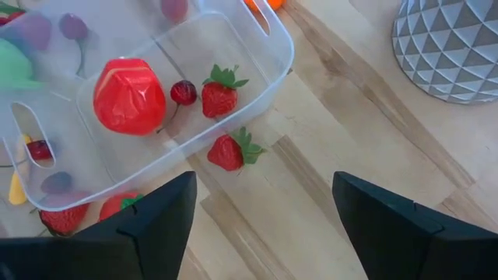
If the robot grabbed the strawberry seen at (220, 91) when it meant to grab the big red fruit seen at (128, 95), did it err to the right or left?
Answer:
Right.
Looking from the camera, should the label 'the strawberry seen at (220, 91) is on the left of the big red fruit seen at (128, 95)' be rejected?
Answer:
Yes.
